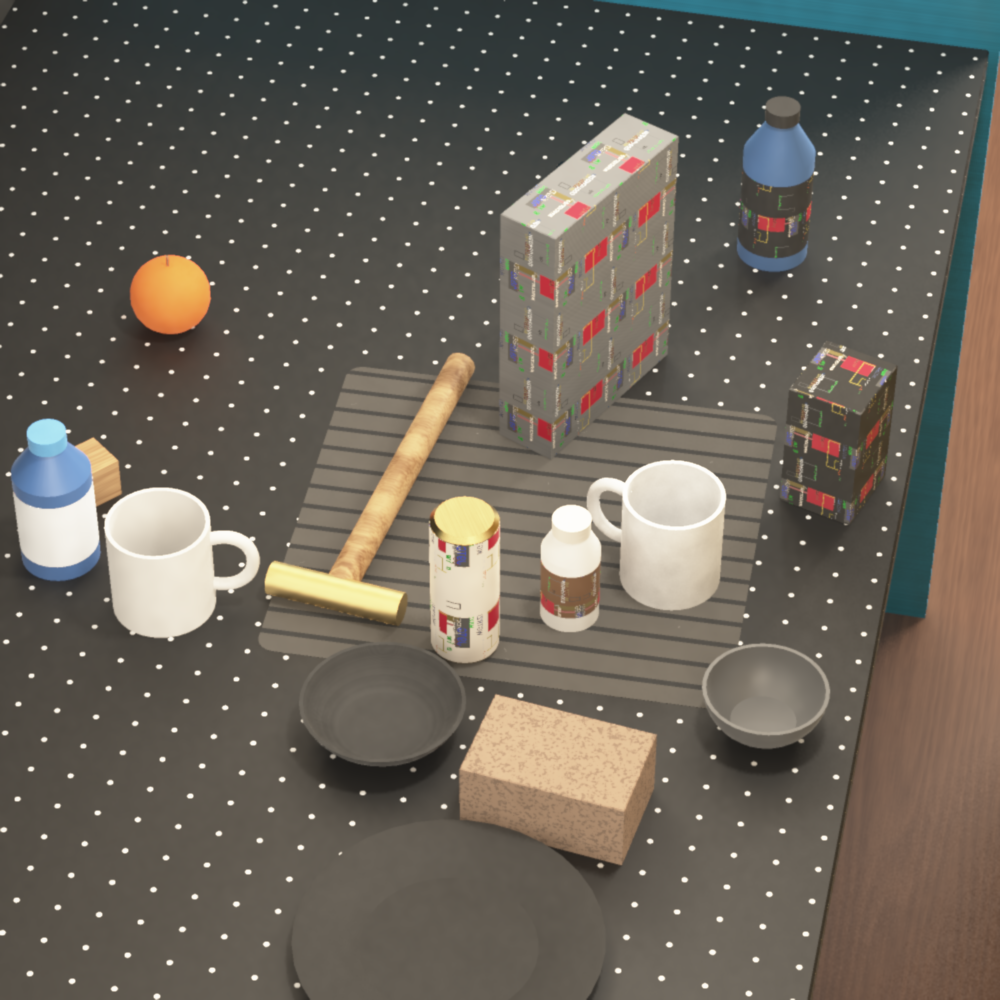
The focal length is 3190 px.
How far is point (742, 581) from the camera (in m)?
2.54
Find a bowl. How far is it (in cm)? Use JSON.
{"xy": [765, 694], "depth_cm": 243.9}
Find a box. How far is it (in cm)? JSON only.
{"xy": [837, 432], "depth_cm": 253.1}
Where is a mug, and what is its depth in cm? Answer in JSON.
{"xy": [167, 562], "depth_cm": 243.7}
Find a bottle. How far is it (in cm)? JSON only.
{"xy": [776, 190], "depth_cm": 277.1}
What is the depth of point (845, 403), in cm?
251.6
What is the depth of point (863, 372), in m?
2.54
